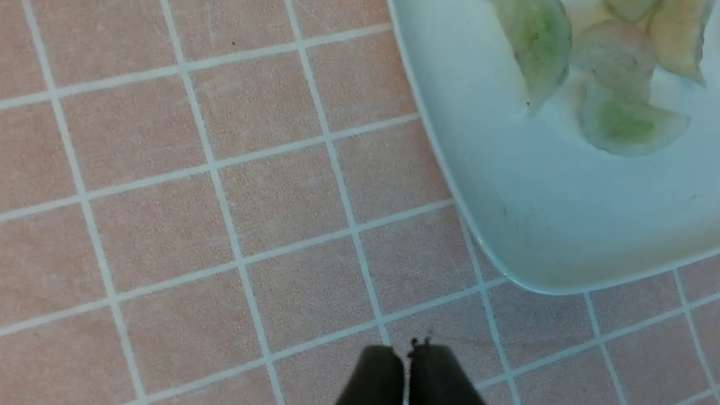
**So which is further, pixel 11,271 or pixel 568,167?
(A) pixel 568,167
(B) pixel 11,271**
(A) pixel 568,167

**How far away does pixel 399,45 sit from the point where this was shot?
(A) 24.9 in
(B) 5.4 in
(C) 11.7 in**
(C) 11.7 in

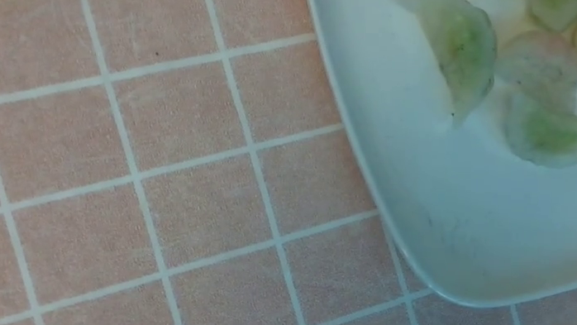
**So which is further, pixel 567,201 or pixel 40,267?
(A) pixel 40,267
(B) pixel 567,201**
(B) pixel 567,201

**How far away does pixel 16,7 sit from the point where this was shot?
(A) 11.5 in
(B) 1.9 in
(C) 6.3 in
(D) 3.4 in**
(A) 11.5 in

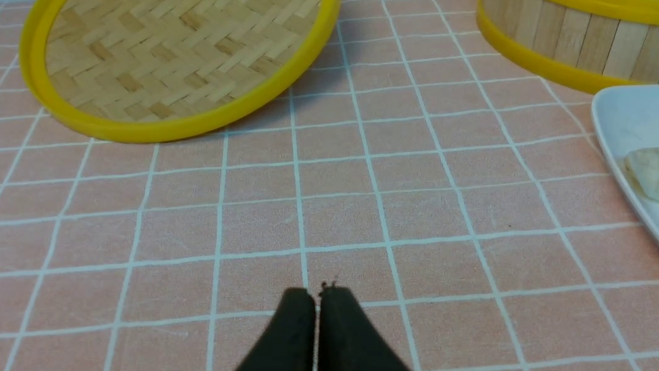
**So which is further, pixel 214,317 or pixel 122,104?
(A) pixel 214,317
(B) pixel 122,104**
(B) pixel 122,104

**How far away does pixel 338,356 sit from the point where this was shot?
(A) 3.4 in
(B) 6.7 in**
(A) 3.4 in

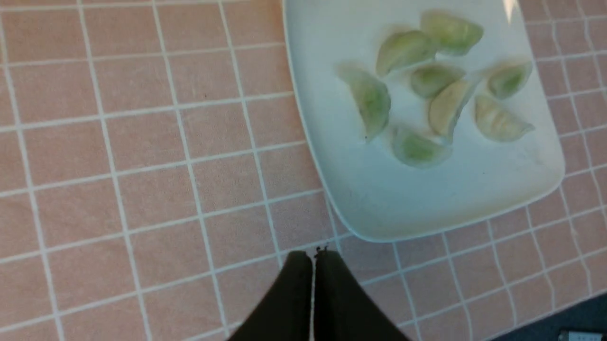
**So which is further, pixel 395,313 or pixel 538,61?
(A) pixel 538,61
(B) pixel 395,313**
(A) pixel 538,61

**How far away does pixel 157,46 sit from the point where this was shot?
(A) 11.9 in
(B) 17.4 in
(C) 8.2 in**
(A) 11.9 in

